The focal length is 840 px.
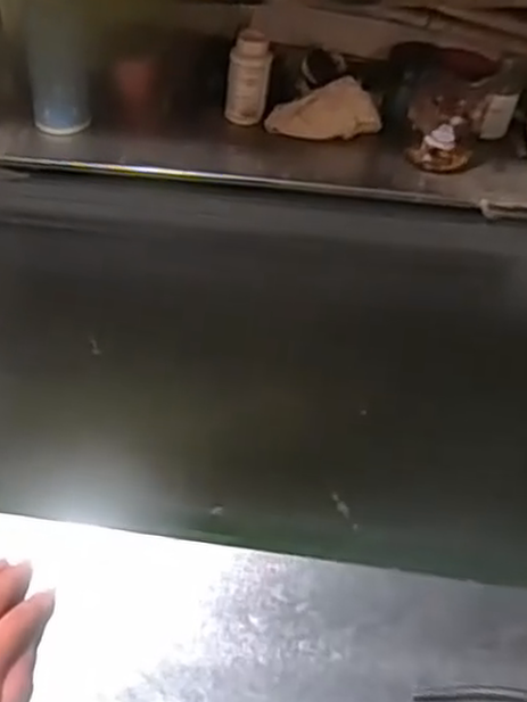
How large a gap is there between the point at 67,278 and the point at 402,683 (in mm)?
547

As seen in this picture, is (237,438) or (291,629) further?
(237,438)

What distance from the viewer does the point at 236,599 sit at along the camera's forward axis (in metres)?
0.61

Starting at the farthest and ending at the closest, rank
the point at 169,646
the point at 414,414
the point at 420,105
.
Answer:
the point at 420,105 > the point at 414,414 > the point at 169,646

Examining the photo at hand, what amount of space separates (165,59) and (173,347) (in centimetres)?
38.2

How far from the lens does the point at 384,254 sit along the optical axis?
0.92 metres

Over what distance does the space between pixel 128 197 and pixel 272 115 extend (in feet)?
0.68

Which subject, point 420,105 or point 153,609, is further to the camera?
point 420,105

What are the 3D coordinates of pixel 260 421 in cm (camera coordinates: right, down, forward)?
(-0.6, 7.3, 87.0)

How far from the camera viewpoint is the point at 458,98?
3.191 ft

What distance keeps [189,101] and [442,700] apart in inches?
28.94

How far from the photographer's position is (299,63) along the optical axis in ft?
3.44

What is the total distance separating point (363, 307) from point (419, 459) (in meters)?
0.17

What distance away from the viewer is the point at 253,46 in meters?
0.99

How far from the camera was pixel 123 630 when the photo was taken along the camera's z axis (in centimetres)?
59.4

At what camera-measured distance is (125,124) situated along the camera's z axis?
1025 mm

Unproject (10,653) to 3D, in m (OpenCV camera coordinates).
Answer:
(-0.168, 0.202, 0.541)

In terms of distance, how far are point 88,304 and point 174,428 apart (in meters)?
0.17

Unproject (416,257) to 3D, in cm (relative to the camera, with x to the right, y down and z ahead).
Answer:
(15.8, -9.9, 92.4)

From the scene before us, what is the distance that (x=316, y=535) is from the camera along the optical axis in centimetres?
68.4

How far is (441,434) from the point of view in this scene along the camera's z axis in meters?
0.84

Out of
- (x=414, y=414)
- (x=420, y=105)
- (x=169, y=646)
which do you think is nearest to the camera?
(x=169, y=646)
